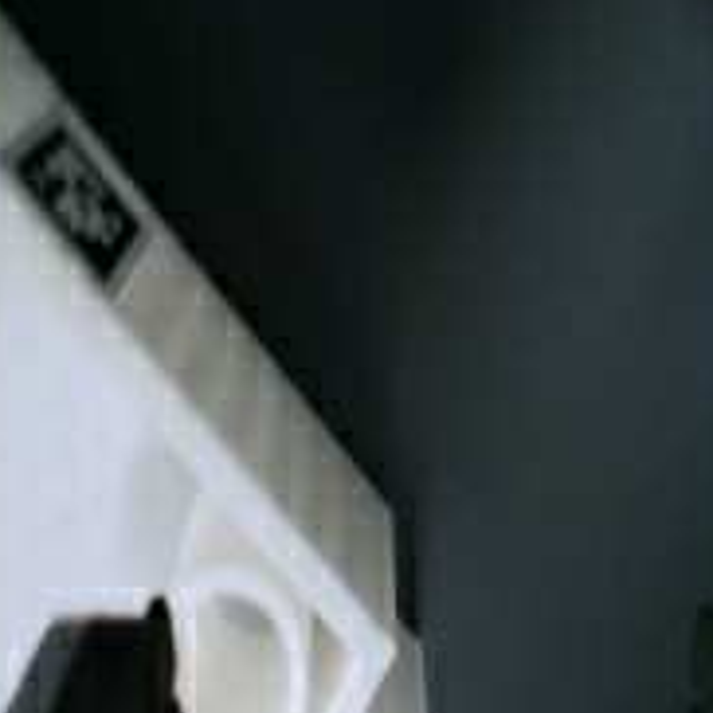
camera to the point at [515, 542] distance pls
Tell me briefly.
The estimated depth of the point at [515, 542] from the camera is 6.4 inches.
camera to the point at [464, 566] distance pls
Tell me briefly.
The estimated depth of the point at [464, 566] from the camera is 6.5 inches.
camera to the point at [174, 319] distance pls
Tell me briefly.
The estimated depth of the point at [174, 319] from the camera is 5.1 inches.
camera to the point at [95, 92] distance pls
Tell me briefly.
The estimated depth of the point at [95, 92] from the camera is 5.4 inches.
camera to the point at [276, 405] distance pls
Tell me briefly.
The estimated depth of the point at [276, 405] from the camera is 5.6 inches.
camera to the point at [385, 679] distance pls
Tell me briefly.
The estimated depth of the point at [385, 679] from the camera is 6.1 inches.
